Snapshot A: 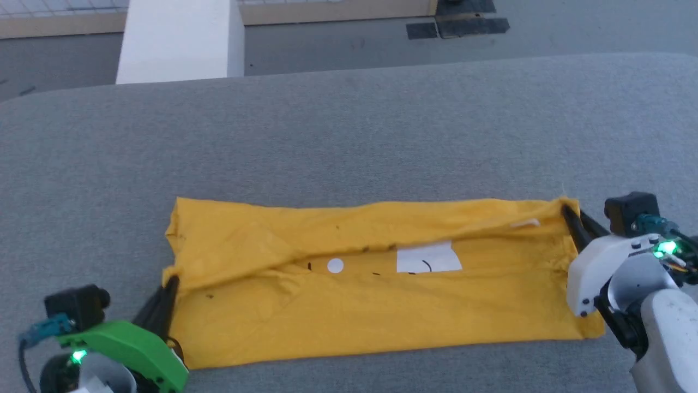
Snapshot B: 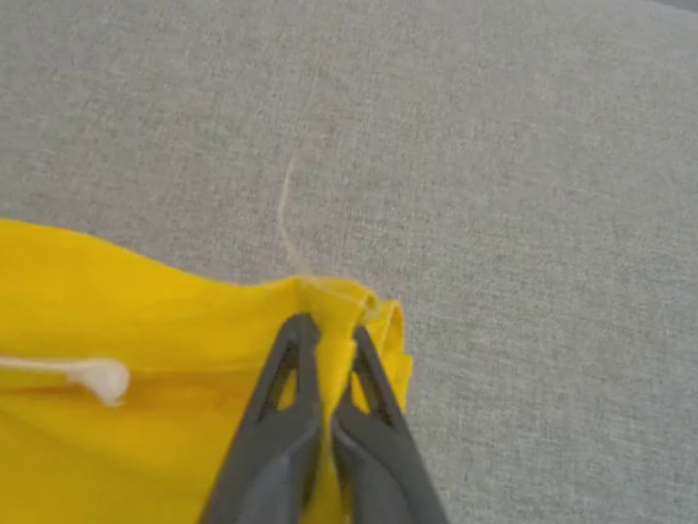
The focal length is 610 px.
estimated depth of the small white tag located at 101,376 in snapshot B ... 13.5 cm.
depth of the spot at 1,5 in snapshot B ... 21.9 cm.
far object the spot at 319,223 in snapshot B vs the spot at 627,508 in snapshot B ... The spot at 319,223 in snapshot B.
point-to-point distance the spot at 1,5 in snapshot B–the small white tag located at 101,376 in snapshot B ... 16.6 cm.
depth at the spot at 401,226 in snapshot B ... 19.3 cm.
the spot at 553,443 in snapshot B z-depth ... 16.4 cm.
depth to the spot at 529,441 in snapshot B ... 16.3 cm.
